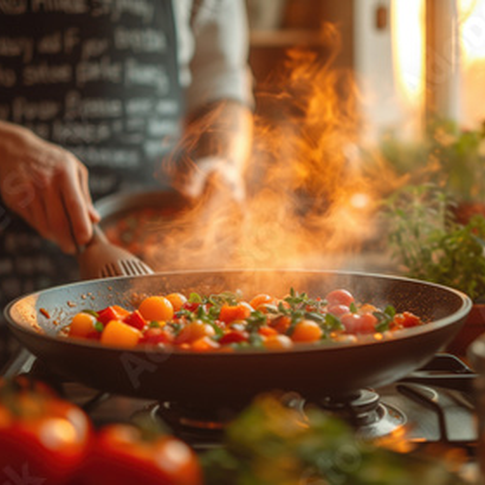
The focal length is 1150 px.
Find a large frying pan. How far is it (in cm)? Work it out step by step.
Location: (238, 364)
Edges: (19, 340), (459, 326)
Size in pixels = sqrt((459 - 19)**2 + (340 - 326)**2) = 440 px
Real size ~ 31.4 cm
Distance from the camera = focal length * real size / size in pixels = 1150 * 31.4 / 440 = 82.1 cm
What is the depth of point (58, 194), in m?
1.167
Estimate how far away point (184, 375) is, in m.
0.802
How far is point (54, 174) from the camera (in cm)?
116.9
